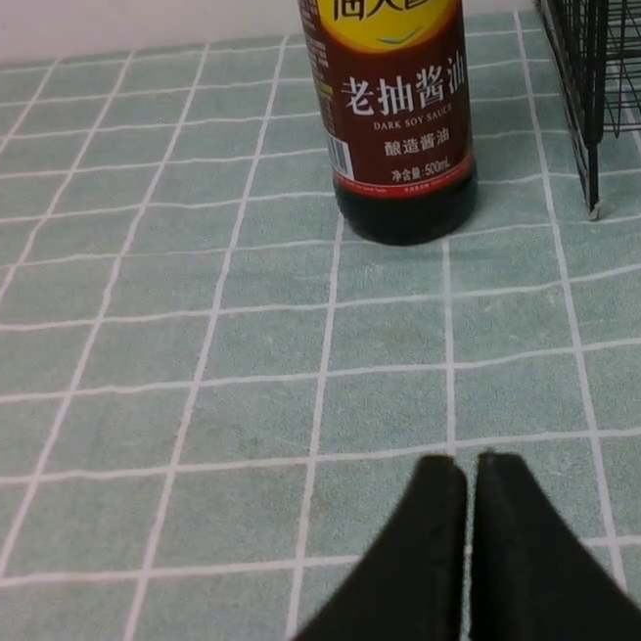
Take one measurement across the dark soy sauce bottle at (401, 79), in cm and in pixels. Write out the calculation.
Real size ≈ 5.9 cm
Edges: (315, 86), (468, 74)
Size in the image = √((468 - 315)² + (86 - 74)²) = 153 px
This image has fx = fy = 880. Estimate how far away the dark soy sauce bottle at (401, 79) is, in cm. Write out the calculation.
Distance from the camera = focal length · real size / size in the image = 880 · 5.9 / 153 = 33.9 cm
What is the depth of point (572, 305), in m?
0.335
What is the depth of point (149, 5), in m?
0.529
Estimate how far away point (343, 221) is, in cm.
38.8
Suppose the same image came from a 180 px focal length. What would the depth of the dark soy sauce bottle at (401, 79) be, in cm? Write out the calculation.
Distance from the camera = focal length · real size / size in the image = 180 · 5.9 / 153 = 6.9 cm
